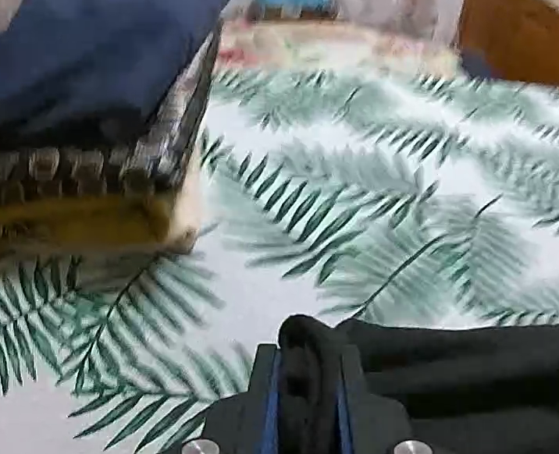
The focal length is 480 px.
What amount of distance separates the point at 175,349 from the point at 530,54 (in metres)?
2.053

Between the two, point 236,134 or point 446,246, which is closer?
point 446,246

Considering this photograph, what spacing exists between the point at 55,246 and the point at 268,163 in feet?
0.520

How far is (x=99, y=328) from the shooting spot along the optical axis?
21.7 centimetres

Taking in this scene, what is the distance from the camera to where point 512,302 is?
25.9 centimetres

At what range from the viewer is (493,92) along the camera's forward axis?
0.504 m

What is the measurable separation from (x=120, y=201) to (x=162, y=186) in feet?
0.087

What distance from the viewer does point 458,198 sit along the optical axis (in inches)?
13.18

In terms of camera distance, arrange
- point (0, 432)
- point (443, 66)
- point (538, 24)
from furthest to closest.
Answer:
point (538, 24), point (443, 66), point (0, 432)

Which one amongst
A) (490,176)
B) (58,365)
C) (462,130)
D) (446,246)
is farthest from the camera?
(462,130)

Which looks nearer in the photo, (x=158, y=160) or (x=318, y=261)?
(x=158, y=160)

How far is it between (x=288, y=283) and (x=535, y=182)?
246 mm

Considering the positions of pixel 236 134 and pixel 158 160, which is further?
pixel 236 134

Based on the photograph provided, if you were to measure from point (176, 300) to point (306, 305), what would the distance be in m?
0.066

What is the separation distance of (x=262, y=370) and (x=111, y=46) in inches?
9.03

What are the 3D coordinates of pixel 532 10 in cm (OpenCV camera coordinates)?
(105.6, -93.4, 169.8)

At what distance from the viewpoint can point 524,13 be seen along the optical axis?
1751mm

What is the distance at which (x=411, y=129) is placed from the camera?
1.331 feet

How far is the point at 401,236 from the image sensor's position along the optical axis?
0.293 metres

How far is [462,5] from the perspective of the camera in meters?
2.148

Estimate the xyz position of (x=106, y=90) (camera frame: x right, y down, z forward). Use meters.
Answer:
(-0.089, -0.070, 0.232)

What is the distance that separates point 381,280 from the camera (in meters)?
0.263

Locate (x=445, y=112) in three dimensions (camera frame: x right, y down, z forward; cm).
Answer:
(16.0, -11.3, 44.3)
